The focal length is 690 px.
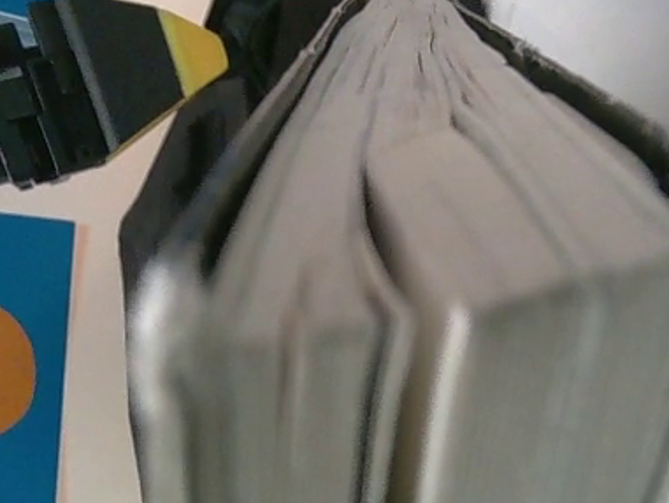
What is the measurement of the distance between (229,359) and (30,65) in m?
0.245

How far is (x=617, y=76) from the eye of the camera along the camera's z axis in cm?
28.4

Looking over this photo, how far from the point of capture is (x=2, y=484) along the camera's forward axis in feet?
2.519

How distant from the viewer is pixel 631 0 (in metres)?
0.281

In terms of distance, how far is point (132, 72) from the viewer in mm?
272

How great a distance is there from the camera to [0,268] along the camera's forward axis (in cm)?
83.4

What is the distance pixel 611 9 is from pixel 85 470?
74.5cm

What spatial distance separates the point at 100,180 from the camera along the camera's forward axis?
3.009ft

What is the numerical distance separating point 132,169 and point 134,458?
0.370 meters

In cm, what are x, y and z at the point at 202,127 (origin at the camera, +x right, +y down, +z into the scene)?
(-9.7, -9.3, 52.5)

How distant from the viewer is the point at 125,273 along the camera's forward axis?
621 millimetres

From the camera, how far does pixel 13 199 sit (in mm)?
862

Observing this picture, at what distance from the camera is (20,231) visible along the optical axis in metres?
0.855

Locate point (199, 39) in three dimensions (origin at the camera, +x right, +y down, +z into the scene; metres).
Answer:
(-0.055, -0.087, 0.287)

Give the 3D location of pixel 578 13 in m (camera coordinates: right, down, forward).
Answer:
(0.113, -0.110, 0.309)

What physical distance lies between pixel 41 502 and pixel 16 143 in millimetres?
632
